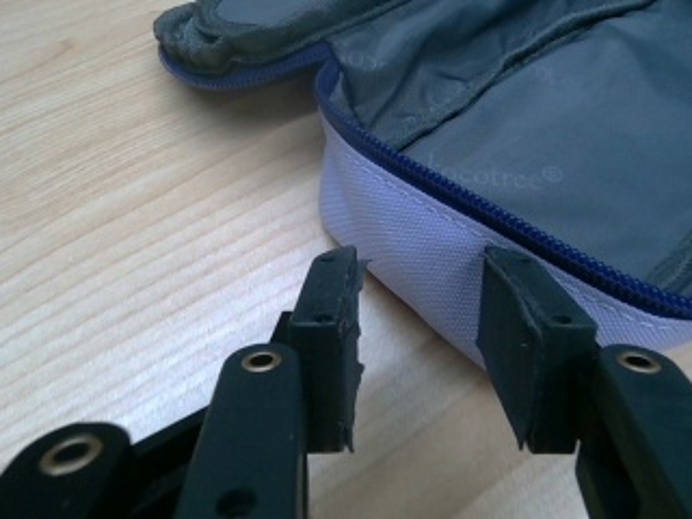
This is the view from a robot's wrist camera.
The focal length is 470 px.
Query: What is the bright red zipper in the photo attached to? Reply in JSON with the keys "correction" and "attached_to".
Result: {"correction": "The zipper is dark blue, not bright red.", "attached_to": "a fabric case with lilac sides and a grey lining"}
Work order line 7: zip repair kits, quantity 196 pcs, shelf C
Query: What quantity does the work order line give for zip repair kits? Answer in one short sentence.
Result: The work order line gives 196 pcs.
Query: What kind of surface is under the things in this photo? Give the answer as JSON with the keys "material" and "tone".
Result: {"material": "wood or wood-look", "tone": "light"}
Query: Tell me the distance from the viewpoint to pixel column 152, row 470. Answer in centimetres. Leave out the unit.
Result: 6.5
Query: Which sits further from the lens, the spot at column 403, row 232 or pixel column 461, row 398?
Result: pixel column 461, row 398
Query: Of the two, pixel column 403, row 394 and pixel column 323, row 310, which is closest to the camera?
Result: pixel column 323, row 310
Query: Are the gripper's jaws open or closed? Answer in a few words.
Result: The jaws are open.
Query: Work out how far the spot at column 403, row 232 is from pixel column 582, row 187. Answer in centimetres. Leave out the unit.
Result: 8.6
